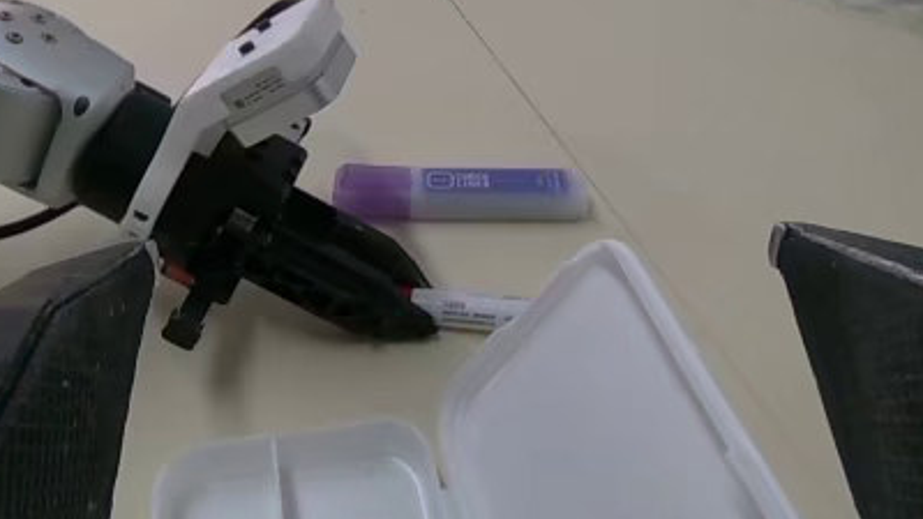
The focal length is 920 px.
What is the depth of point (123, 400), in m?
0.09
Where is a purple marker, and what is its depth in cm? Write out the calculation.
Pixel: (379, 192)
Edges: (335, 191), (589, 197)
Size in the image = √((589 − 335)² + (197 − 191)²) = 254 px
Actual size ≈ 11.4 cm
Distance = focal length × actual size / size in the image = 920 × 11.4 / 254 = 41.3 cm
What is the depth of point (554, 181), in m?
0.41
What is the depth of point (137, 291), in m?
0.10
